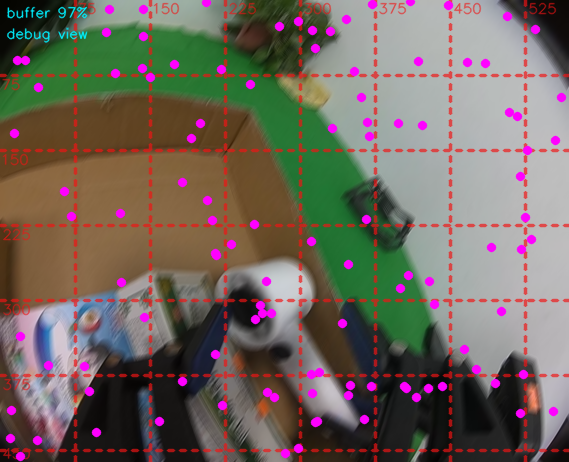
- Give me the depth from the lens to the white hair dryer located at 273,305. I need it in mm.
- Maybe 128 millimeters.
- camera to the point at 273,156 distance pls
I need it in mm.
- Around 192 millimeters.
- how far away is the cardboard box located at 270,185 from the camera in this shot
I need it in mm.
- Around 200 millimeters.
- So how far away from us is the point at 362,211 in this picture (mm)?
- The camera is 374 millimeters from the point at 362,211.
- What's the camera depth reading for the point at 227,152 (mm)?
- I'd say 244 millimeters.
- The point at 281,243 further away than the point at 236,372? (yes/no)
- yes
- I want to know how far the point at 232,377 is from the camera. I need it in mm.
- 117 millimeters or so.
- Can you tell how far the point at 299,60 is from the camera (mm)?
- The point at 299,60 sits about 523 millimeters away.
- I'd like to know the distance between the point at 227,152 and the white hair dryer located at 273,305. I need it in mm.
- ~199 millimeters
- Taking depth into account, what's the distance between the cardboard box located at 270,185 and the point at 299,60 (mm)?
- Estimated: 647 millimeters.
